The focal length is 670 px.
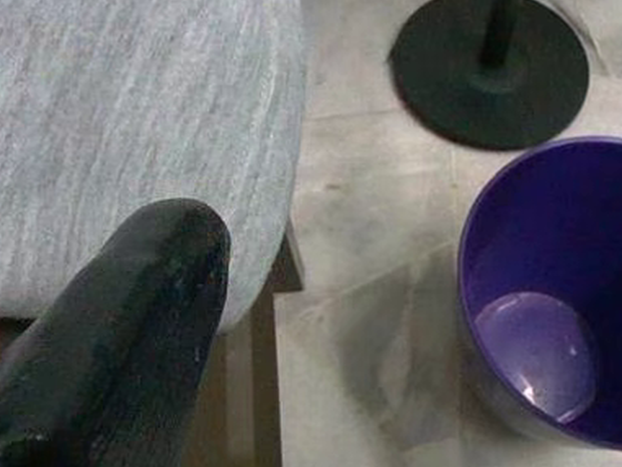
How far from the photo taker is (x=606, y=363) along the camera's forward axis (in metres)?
0.724

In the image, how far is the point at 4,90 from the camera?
145 millimetres

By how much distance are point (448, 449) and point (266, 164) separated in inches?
25.29

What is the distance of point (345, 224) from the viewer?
0.846 meters

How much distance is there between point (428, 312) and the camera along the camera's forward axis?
79.6cm

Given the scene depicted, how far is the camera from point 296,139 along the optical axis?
182 millimetres

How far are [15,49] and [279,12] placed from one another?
71mm

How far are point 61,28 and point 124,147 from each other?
0.029m

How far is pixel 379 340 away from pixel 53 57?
674 mm

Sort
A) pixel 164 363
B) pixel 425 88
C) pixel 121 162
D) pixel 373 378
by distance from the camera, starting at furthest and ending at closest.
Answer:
pixel 425 88 → pixel 373 378 → pixel 121 162 → pixel 164 363

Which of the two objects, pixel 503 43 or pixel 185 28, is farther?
pixel 503 43

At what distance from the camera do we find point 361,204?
0.853 meters

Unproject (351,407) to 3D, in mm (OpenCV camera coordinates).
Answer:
(48, 197, 764)

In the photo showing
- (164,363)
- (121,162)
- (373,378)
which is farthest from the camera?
(373,378)

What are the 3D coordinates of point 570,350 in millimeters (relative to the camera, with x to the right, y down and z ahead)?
(302, 137, 752)

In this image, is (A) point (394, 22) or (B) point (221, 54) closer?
(B) point (221, 54)

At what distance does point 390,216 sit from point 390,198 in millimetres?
25

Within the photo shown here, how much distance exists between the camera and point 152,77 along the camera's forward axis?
158mm

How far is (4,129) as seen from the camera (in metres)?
0.143

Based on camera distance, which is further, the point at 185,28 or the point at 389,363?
the point at 389,363

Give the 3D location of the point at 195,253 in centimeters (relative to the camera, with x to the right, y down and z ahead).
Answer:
(-1.5, 0.3, 8.9)

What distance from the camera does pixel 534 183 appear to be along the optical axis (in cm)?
59.0

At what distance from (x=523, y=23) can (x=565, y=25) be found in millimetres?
61
